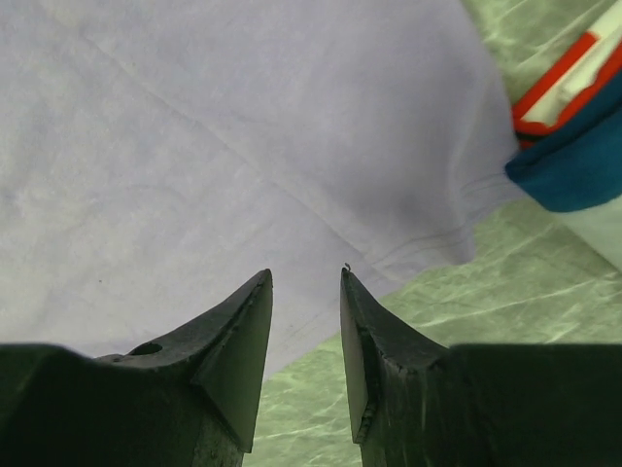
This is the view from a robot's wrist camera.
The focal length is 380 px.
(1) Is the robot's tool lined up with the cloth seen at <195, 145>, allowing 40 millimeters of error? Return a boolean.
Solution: false
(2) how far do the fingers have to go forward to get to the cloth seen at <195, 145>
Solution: 70 millimeters
